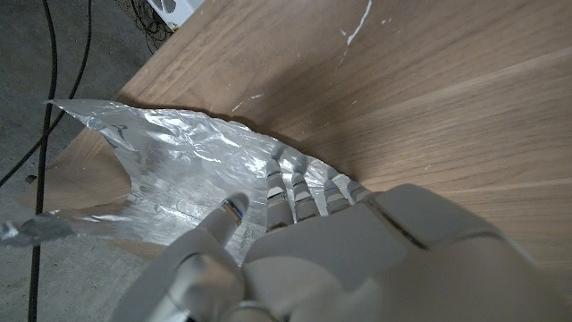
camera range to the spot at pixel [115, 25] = 98.4 cm.
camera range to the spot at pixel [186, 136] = 18.2 cm.
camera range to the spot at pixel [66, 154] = 31.1 cm.
